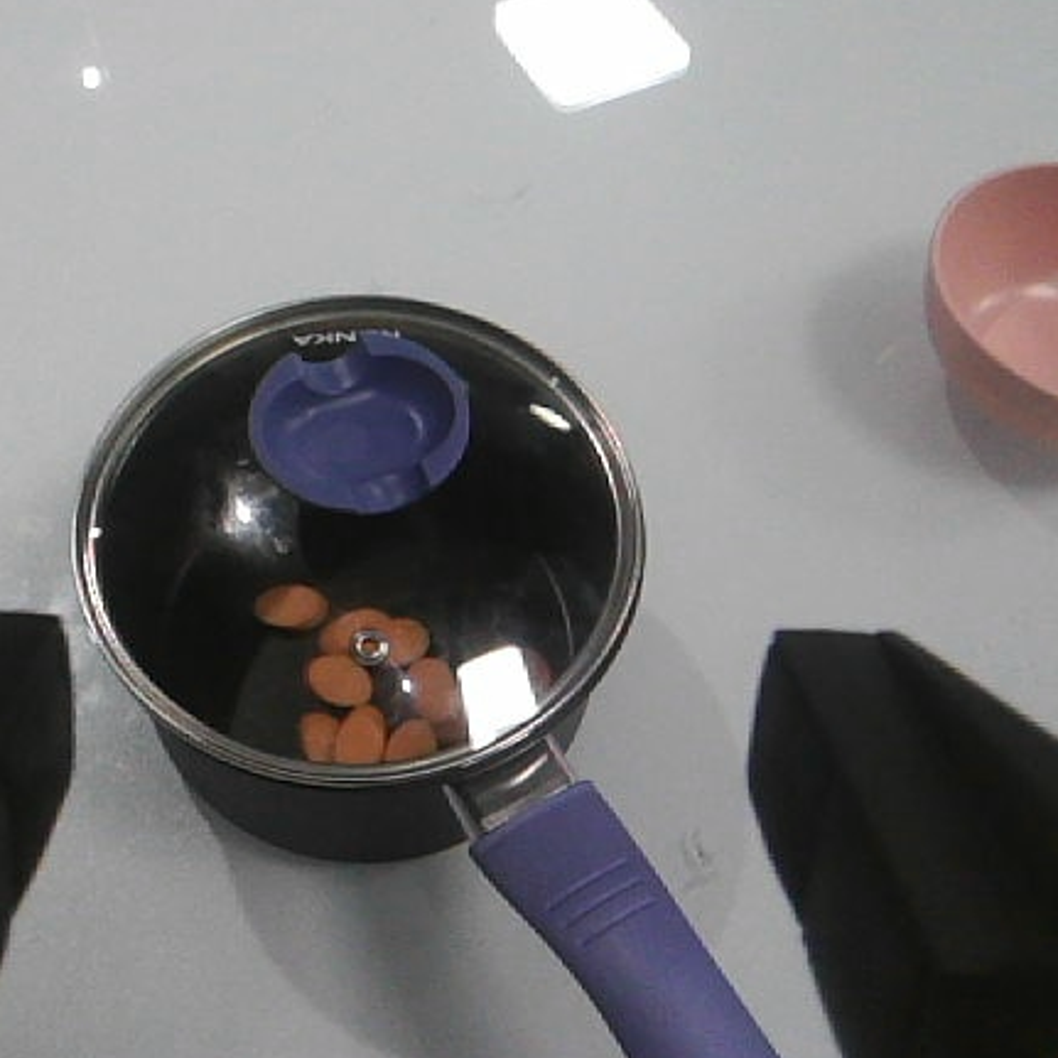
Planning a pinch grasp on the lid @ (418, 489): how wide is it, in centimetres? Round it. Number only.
17
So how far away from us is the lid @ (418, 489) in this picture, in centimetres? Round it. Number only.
33
